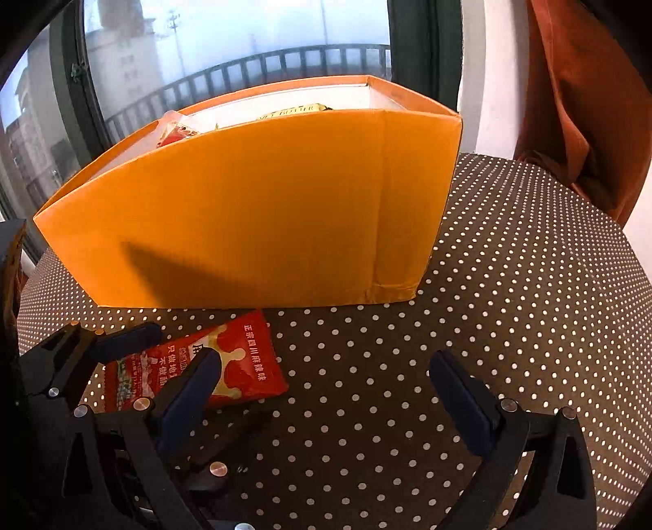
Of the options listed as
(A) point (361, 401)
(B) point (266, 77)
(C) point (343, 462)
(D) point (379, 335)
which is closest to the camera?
(C) point (343, 462)

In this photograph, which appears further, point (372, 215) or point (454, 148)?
point (372, 215)

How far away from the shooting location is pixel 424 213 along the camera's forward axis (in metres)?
0.103

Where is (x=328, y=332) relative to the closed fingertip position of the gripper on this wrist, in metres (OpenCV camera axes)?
(0.001, -0.004, 0.021)

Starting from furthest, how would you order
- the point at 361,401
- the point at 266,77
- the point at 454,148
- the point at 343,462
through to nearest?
the point at 266,77 → the point at 361,401 → the point at 343,462 → the point at 454,148

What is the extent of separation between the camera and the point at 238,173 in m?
0.086

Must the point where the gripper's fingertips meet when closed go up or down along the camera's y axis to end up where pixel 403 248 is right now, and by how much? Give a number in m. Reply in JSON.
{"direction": "up", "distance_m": 0.052}

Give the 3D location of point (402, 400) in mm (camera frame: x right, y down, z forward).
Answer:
(42, 65, 119)

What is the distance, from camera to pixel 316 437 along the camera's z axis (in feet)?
0.362

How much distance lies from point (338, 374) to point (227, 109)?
0.320m

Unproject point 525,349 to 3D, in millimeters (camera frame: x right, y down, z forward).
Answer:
(135, 47, 124)

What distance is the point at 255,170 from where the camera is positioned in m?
0.086

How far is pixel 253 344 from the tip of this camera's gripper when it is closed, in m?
0.044

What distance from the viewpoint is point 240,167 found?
84 millimetres

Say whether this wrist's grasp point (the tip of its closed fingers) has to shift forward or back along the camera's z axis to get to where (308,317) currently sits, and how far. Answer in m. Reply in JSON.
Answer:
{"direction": "forward", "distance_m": 0.029}

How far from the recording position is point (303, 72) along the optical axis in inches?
51.19

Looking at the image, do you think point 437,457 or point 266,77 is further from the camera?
point 266,77

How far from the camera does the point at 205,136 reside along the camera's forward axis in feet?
0.239

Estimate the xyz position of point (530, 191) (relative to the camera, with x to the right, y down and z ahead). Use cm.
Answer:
(28.4, -12.2, 24.3)

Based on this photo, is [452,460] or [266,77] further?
[266,77]

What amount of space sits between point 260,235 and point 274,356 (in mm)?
67

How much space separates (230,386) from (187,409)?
4.4cm

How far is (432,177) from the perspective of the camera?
8.9 cm

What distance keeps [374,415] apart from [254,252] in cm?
10.5

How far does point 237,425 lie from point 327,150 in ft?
0.456

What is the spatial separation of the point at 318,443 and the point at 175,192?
13.7 cm

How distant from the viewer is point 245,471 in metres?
0.098
